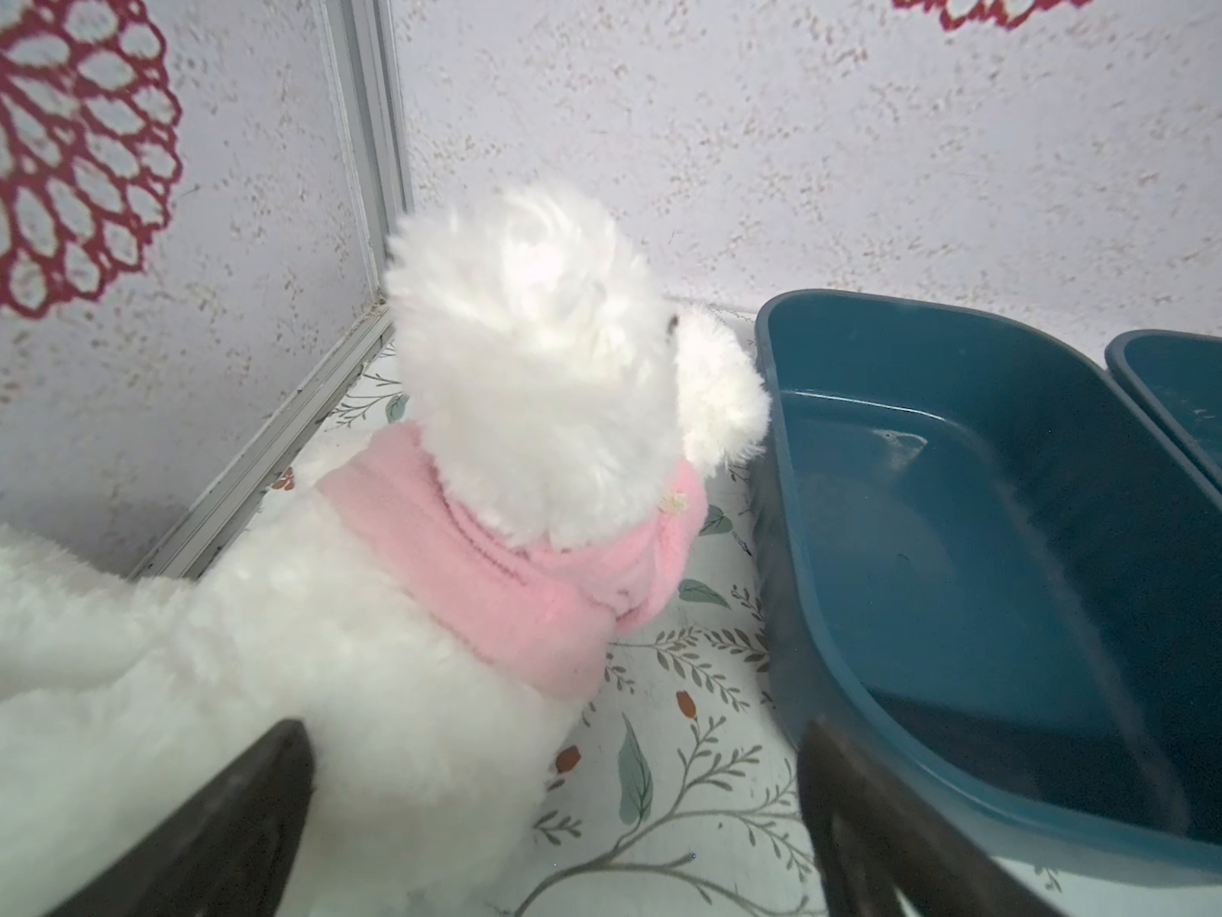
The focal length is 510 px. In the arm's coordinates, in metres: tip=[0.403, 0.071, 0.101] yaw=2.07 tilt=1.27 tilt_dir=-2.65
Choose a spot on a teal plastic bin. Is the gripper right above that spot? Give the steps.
Teal plastic bin: at (1037, 616)
Spot straight below the gripper: (556, 857)
Gap right in the image ≈ 0.219 m
Gap up in the image ≈ 0.084 m
Image right, in the arm's axes = (cos(yaw), sin(yaw)) = (cos(2.07), sin(2.07)) = (-0.479, 0.878)
Image up, in the arm's axes = (-sin(yaw), cos(yaw)) = (-0.878, -0.479)
Move = gap right × image right + gap up × image up = 0.219 × (-0.479, 0.878) + 0.084 × (-0.878, -0.479) = (-0.179, 0.152) m
Target = tip + move = (0.403, 0.071) + (-0.179, 0.152) = (0.224, 0.223) m
Distance to move = √((-0.179)² + 0.152²) = 0.235 m
Lined up (within 0.02 m)? 0.235 ≥ 0.02, so no
